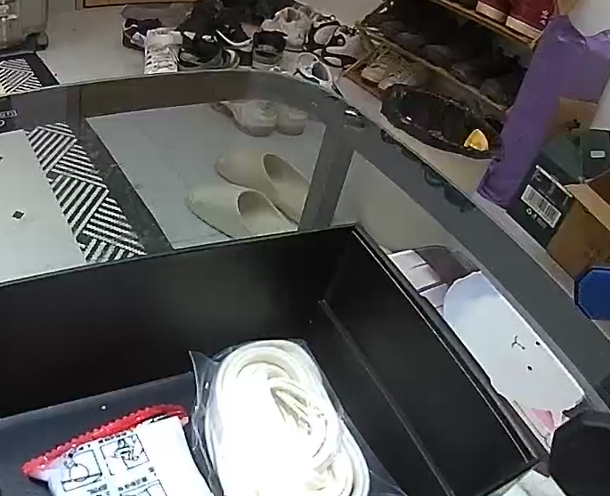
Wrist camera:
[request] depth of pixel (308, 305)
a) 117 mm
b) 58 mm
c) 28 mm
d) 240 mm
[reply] d) 240 mm
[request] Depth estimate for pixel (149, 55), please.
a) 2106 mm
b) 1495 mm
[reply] b) 1495 mm
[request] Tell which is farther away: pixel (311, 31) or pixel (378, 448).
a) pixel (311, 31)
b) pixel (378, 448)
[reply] a) pixel (311, 31)
